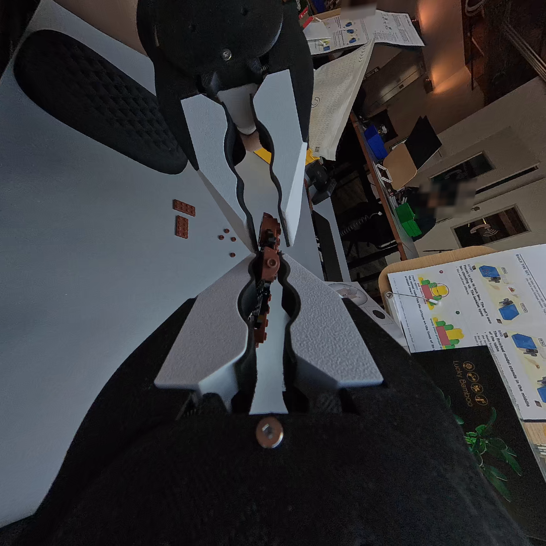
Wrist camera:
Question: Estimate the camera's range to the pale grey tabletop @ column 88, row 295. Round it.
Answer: 22 centimeters

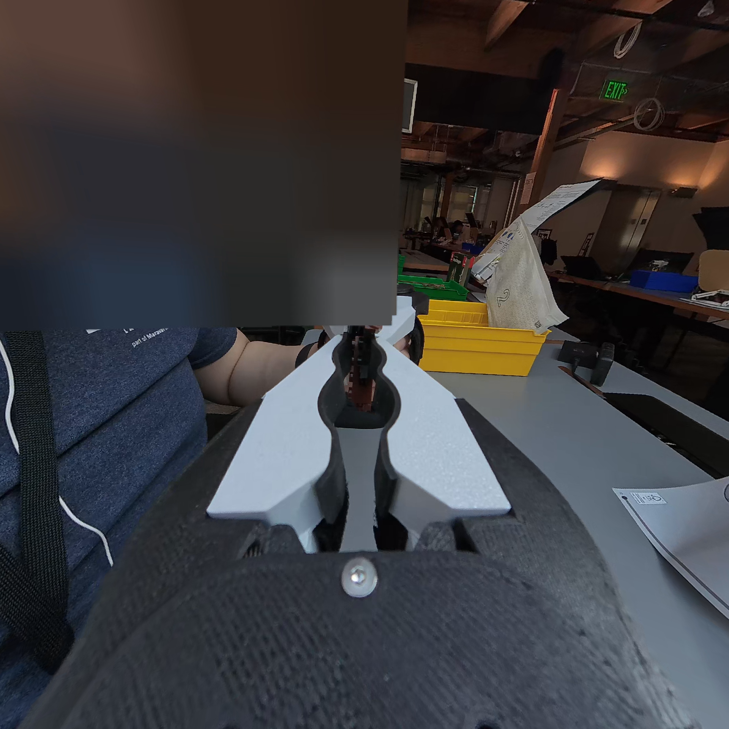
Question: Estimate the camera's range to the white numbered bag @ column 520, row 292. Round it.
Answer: 61 centimeters

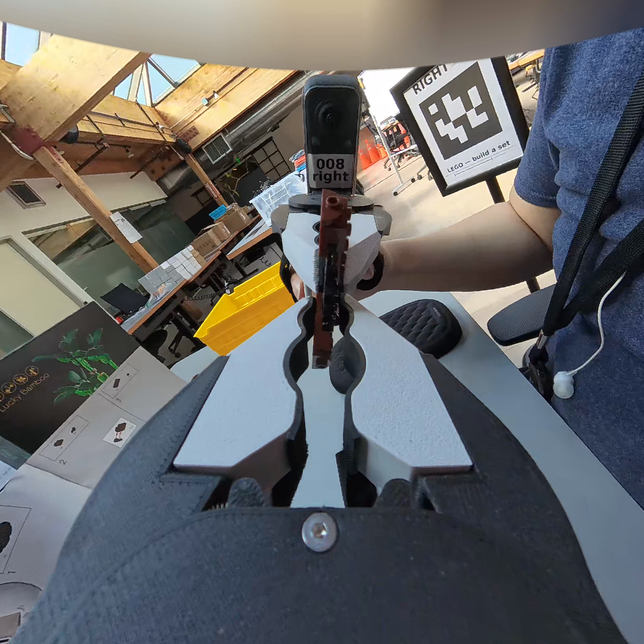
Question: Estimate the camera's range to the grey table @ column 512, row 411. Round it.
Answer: 26 centimeters

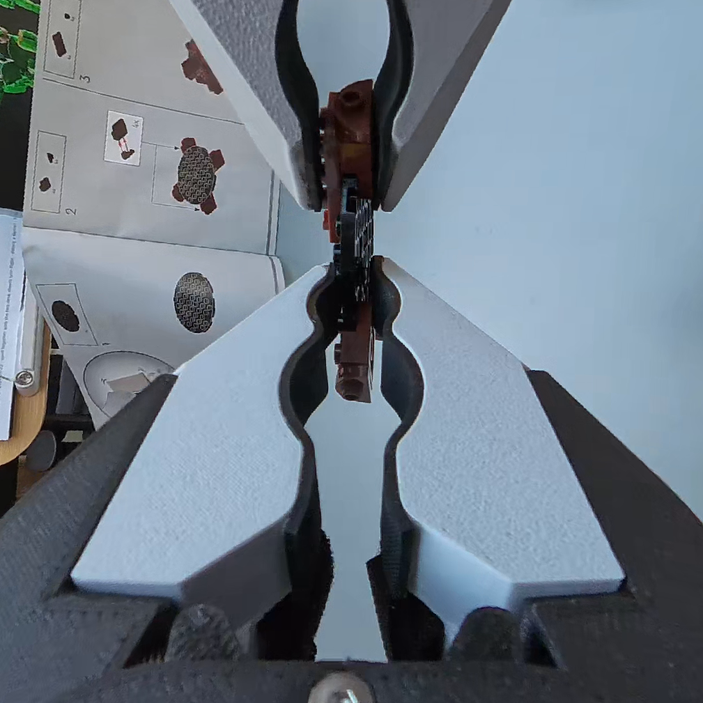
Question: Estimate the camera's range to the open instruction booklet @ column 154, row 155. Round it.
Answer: 41 centimeters

